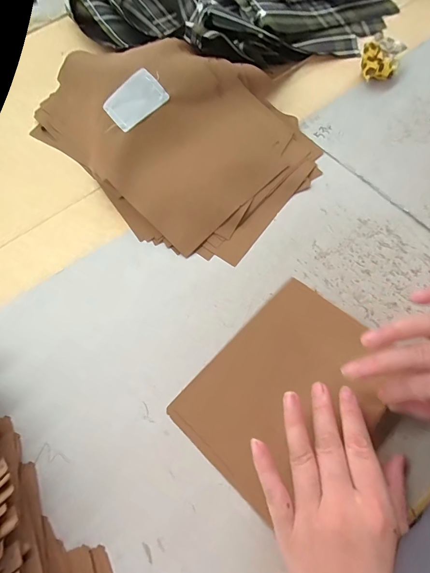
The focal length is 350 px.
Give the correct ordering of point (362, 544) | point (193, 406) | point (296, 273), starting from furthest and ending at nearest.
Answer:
1. point (296, 273)
2. point (193, 406)
3. point (362, 544)

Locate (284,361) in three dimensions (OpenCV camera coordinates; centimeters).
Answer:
(6.5, 6.9, 32.0)

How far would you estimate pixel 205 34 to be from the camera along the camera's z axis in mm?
406

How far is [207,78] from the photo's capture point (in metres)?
0.402

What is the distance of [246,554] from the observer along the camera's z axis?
10.46 inches

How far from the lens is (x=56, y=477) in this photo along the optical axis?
0.972 feet

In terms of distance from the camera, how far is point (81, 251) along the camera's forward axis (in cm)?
38.8

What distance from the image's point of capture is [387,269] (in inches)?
14.08

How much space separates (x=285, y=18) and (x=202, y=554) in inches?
26.05

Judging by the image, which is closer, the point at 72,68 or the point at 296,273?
the point at 296,273

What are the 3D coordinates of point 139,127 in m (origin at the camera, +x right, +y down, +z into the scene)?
(-0.084, -0.178, 0.387)

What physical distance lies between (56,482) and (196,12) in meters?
0.584

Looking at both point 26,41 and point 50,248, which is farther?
point 26,41

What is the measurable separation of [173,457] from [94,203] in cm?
29.6

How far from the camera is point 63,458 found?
0.992 feet

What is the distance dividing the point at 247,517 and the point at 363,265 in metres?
0.259

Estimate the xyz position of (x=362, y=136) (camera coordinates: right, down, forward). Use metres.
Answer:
(0.187, -0.190, 0.437)

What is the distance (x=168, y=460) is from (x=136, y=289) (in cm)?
16.9

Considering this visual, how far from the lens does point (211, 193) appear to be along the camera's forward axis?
15.21 inches

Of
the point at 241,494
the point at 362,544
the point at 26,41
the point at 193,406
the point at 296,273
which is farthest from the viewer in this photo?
the point at 26,41

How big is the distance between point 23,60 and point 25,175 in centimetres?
24.1

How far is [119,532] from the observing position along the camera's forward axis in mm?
278

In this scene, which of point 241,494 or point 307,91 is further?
point 307,91
